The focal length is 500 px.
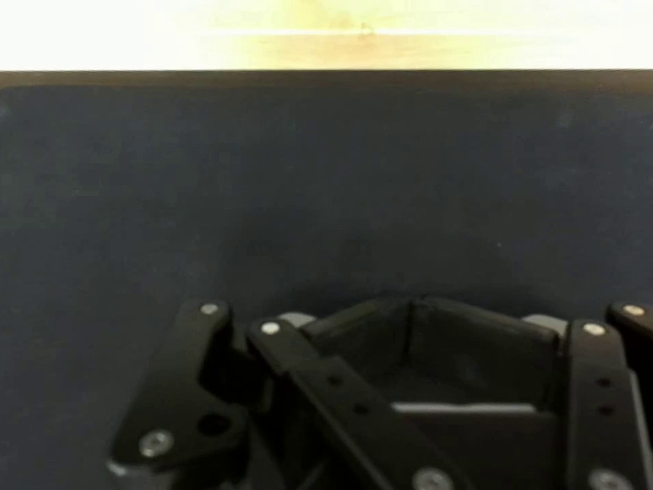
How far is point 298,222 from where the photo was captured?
0.22 metres

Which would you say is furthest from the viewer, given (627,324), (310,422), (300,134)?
(300,134)

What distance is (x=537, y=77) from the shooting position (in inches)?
10.66

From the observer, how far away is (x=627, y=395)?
0.09m

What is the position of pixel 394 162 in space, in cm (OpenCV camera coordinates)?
(3.2, -3.8, 23.4)

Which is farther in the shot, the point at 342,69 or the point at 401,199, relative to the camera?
the point at 342,69

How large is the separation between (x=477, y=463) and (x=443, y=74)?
22.9 centimetres

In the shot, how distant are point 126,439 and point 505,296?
153mm

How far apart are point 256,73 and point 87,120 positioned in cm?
9.4

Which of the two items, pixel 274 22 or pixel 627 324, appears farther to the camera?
pixel 274 22

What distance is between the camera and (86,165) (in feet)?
0.78

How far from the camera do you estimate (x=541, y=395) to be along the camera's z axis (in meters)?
0.13

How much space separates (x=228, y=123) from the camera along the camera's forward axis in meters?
0.25

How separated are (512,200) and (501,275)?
0.127ft

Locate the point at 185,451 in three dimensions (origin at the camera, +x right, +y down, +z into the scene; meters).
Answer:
(-0.024, 0.035, 0.084)

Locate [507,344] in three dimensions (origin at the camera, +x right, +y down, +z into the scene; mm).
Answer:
(48, 26, 135)

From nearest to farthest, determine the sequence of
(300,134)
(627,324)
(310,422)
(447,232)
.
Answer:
1. (310,422)
2. (627,324)
3. (447,232)
4. (300,134)

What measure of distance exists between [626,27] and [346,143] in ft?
0.51

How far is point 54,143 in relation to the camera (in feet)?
0.81

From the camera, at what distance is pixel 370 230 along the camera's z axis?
0.701 ft

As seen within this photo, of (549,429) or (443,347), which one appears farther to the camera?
(443,347)

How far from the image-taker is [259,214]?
22.0 cm

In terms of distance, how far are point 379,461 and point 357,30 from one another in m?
0.23
